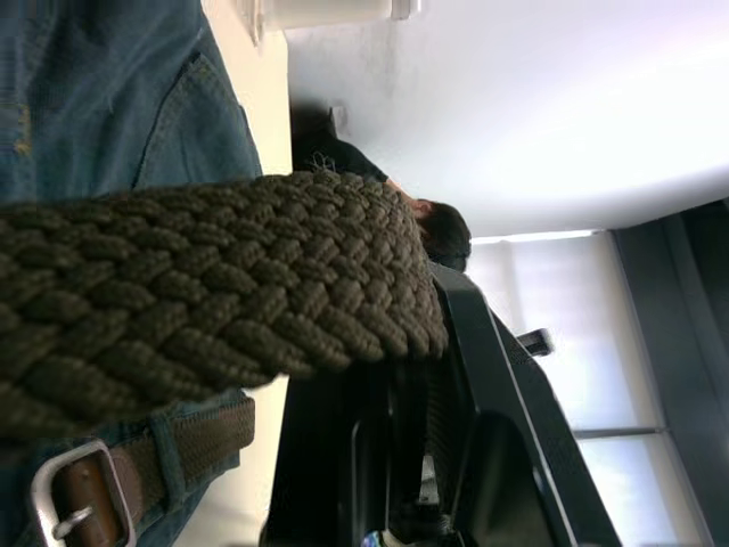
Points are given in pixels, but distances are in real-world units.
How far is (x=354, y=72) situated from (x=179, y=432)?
833mm

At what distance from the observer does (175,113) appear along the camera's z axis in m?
0.256

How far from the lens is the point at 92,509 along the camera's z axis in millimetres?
158

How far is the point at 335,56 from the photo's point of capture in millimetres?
857

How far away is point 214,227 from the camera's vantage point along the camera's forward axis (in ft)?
0.195

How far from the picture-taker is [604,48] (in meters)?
0.876

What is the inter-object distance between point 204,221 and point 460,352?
0.128 ft

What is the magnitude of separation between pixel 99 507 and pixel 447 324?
0.162 metres

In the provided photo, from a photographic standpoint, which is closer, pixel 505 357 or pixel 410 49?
pixel 505 357

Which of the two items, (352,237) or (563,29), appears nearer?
(352,237)

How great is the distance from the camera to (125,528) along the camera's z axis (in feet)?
0.556

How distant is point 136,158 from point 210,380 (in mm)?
203

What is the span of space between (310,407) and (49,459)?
13.4 centimetres

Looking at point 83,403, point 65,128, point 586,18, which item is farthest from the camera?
point 586,18

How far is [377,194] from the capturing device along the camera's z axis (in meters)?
0.072

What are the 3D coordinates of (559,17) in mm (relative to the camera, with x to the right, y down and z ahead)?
(359, -465, 806)

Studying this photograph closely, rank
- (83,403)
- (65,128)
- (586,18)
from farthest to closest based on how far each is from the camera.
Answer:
(586,18) > (65,128) > (83,403)

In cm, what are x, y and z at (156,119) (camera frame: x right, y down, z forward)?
(-10.9, -8.2, 23.6)

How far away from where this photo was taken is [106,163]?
0.196 m

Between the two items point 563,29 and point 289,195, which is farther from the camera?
point 563,29

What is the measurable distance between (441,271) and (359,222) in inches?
0.77

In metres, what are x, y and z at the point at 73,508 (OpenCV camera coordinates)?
(-0.099, 0.080, 0.152)

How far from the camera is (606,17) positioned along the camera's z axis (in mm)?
811
